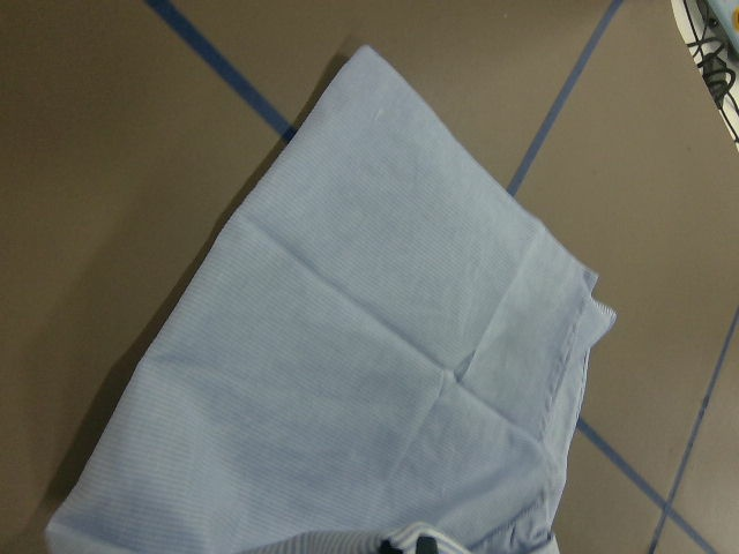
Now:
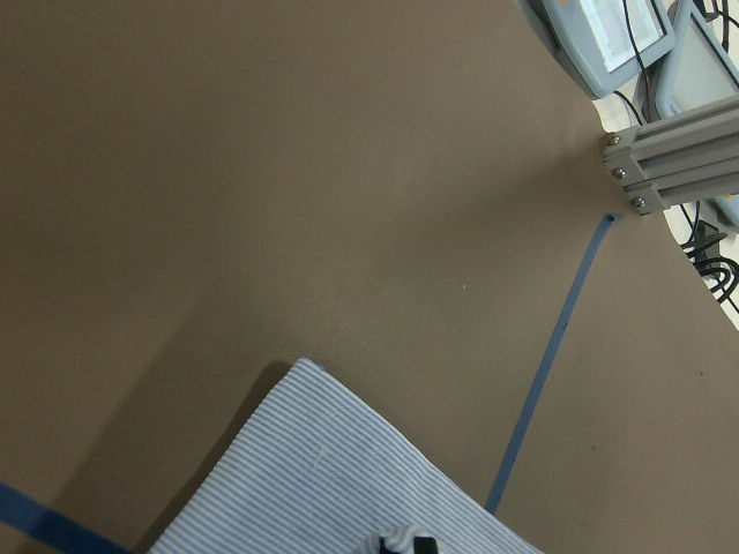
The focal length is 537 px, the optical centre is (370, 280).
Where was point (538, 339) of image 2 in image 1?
[557, 76]
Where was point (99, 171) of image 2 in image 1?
out of view
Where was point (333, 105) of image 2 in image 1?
out of view
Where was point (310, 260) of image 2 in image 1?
out of view
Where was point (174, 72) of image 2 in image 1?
out of view
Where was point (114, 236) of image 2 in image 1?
out of view
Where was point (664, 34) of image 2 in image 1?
out of view
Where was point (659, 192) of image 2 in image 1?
out of view
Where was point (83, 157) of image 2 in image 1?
out of view
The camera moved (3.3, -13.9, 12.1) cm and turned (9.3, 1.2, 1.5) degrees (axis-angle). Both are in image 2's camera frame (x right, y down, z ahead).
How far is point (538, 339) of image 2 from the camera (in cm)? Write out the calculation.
In image 1: (557, 76)
Lens distortion: small
Corrected for the turn = (557, 76) rotated by (-9.3, -1.2, -1.5) degrees = (532, 167)
Parallax in y = 167 - 339 = -172 px
Pixels from centre = 167 - 280 = -113 px
Depth = (focal length · move down - pixels from centre · move ahead) / parallax = (537 · (-13.9) - (-113) · 12.1) / (-172) = (-7464.3 - (-1367.3)) / (-172) = -6097 / (-172) = 35.4 cm
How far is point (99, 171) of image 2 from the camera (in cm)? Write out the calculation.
In image 1: out of view, so can't triangulate
Depth by eye ≈ 21.5 cm
